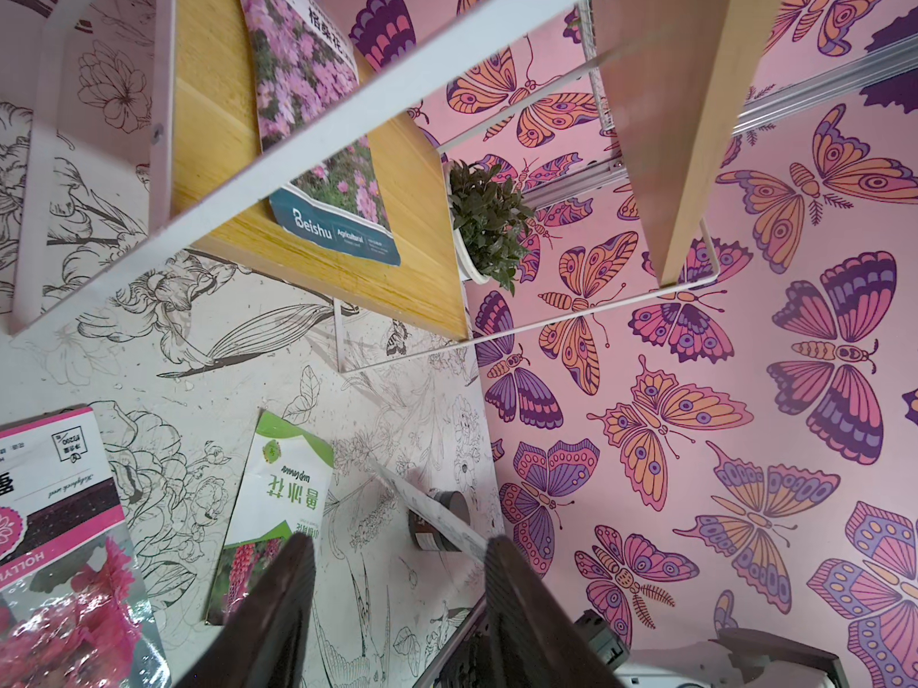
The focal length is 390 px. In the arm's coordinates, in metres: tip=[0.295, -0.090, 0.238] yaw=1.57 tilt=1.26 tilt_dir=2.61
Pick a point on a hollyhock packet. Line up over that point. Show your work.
Hollyhock packet: at (11, 593)
Spot straight below the gripper: (35, 557)
Offset right in the image ≈ -0.004 m
Offset up in the image ≈ -0.015 m
Image right, in the arm's axes = (cos(yaw), sin(yaw)) = (cos(1.57), sin(1.57)) = (0.001, 1.000)
Image up, in the arm's axes = (-sin(yaw), cos(yaw)) = (-1.000, 0.001)
Move = offset right * image right + offset up * image up = -0.004 * (0.001, 1.000) + (-0.015) * (-1.000, 0.001) = (0.015, -0.004) m
New position = tip + move = (0.295, -0.090) + (0.015, -0.004) = (0.310, -0.094) m
Distance to move = sqrt(0.015^2 + (-0.004)^2) = 0.016 m
Lined up before the move (within 0.02 m)? 0.016 < 0.02, so yes
